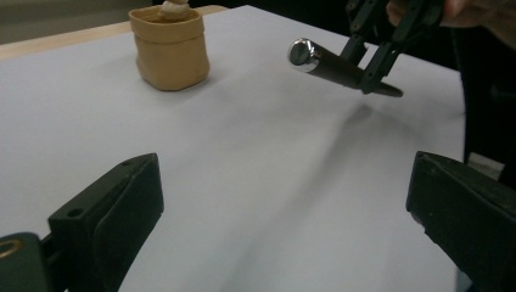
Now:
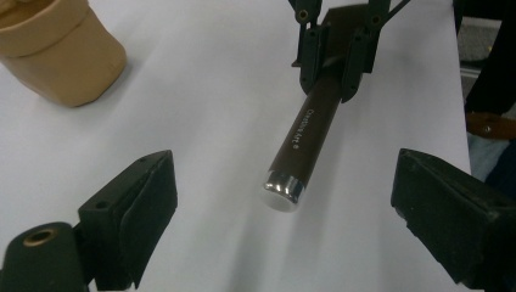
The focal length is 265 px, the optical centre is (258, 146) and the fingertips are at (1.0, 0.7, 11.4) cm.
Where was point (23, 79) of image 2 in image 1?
[142, 59]
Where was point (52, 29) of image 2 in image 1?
[179, 34]
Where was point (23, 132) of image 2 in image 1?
[120, 93]
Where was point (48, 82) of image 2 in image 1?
[157, 65]
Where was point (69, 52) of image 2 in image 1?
[180, 52]
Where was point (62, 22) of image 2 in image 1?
[187, 32]
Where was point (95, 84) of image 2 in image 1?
[183, 79]
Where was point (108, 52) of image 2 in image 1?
[201, 64]
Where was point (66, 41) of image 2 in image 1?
[182, 44]
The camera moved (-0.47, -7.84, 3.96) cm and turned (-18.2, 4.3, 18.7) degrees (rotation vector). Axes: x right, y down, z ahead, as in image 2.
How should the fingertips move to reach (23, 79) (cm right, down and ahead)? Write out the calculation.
In image 1: (142, 59)
Lens distortion: small
Without the rotation = (142, 59) rotated by (18.2, -4.3, -18.7) degrees = (56, 4)
Disparity in y = 4 - 79 = -75 px
Pixels from centre = 4 - 146 = -142 px
Depth = (focal length * move down - pixels from centre * move ahead) / disparity = (265 * (-7.84) - (-142) * 3.96) / (-75) = (-2077.6 - (-562.32)) / (-75) = -1515.28 / (-75) = 20.2 cm
Right of the camera ≈ -18.1 cm
Down from the camera ≈ -5.2 cm
From the fingertips = (right, down, depth) - fingertips = (-18.1, -5.2, 20.2) - (1.0, 0.7, 11.4) = (-19.1, -5.9, 8.8) cm
Is that point where the fingertips would close? no
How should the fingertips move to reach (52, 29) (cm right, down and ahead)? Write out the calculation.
In image 1: (179, 34)
Lens distortion: small
Without the rotation = (179, 34) rotated by (18.2, -4.3, -18.7) degrees = (83, -43)
Disparity in y = -43 - 29 = -72 px
Pixels from centre = -43 - 146 = -189 px
Depth = (focal length * move down - pixels from centre * move ahead) / disparity = (265 * (-7.84) - (-189) * 3.96) / (-72) = (-2077.6 - (-748.44)) / (-72) = -1329.16 / (-72) = 18.5 cm
Right of the camera = (x - centre x) * depth / focal length = (52 - 258) * 18.5 / 265 = -14.4 cm
Down from the camera = (y - centre y) * depth / focal length = (29 - 146) * 18.5 / 265 = -8.2 cm
From the fingertips = (right, down, depth) - fingertips = (-14.4, -8.2, 18.5) - (1.0, 0.7, 11.4) = (-15.4, -8.9, 7.1) cm
Is that point where the fingertips would close? no
